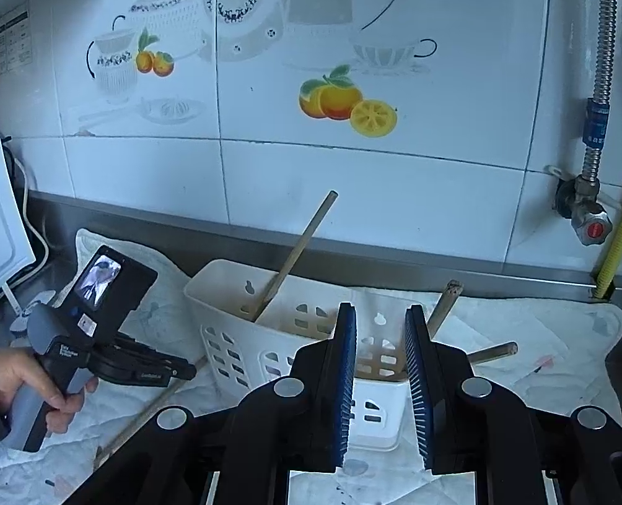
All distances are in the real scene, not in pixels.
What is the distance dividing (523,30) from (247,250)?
1.241ft

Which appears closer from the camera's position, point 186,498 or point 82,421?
point 186,498

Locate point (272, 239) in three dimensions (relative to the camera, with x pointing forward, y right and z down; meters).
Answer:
(0.444, -0.045, -0.015)

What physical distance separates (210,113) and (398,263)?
267mm

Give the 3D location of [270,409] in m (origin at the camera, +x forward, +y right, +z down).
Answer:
(0.074, -0.009, 0.032)

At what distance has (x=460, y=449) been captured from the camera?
0.063m

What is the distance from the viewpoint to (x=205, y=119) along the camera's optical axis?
0.407 metres

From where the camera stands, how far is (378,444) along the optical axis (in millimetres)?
316

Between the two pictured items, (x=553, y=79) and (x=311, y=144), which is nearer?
(x=553, y=79)

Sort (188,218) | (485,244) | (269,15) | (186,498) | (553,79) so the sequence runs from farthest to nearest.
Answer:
(188,218), (485,244), (269,15), (553,79), (186,498)

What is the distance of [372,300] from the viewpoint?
30.6 centimetres

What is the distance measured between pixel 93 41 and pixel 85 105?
0.316 ft

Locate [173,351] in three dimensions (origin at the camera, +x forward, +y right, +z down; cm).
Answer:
(43.6, -17.1, 12.2)

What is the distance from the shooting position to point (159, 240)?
0.499 metres

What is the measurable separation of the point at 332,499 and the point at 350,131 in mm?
343

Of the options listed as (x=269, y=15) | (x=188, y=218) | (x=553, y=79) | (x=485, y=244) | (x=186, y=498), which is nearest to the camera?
(x=186, y=498)

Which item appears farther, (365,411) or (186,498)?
(365,411)

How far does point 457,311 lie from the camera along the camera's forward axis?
0.381 m

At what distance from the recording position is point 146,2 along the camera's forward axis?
0.352 meters

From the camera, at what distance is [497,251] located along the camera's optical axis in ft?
1.224

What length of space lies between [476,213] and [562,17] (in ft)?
0.709

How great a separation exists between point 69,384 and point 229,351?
0.499 ft

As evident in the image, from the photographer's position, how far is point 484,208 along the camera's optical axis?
0.354 metres
